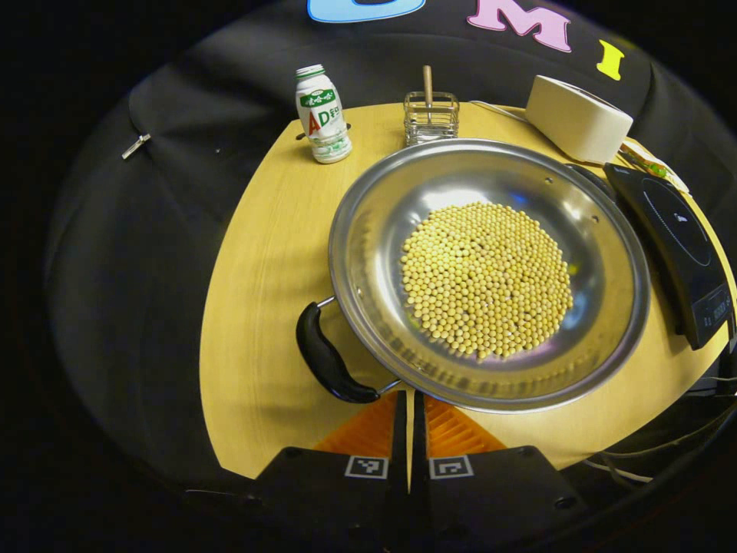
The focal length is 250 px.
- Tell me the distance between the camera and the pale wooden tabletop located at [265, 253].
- 28 cm
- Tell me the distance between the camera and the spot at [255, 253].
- 29 cm
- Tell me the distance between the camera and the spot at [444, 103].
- 45 cm
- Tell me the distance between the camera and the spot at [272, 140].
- 57 cm
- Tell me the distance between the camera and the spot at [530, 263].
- 20 cm
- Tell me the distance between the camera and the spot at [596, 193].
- 16 cm
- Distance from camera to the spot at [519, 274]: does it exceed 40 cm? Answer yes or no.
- no
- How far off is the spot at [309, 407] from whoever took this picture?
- 19 cm
